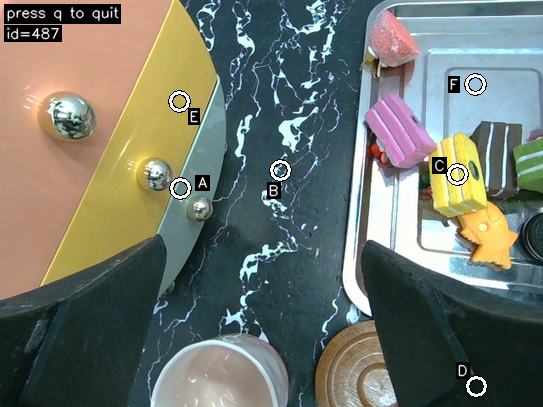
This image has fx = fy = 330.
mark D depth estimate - 6.9 cm
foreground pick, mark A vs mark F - mark A
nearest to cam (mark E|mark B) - mark E
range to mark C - 27.4 cm
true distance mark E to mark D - 22.5 cm
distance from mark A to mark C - 22.7 cm
